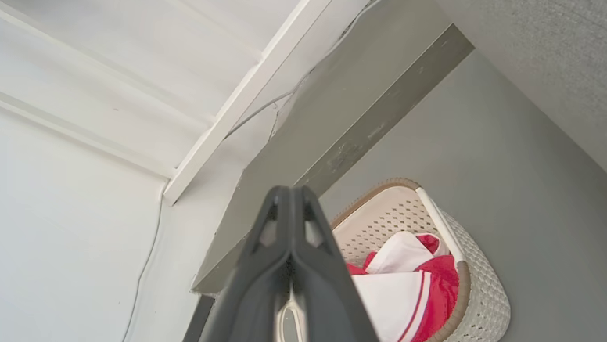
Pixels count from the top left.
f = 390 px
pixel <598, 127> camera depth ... 23.8 cm
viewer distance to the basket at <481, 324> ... 41.0 cm
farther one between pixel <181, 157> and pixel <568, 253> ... Pixel <181, 157>
